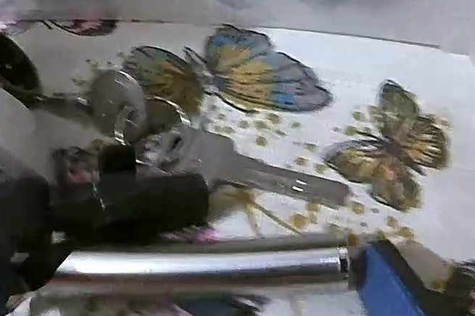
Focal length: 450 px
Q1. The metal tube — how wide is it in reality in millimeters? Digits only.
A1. 12

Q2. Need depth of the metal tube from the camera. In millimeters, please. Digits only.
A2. 105

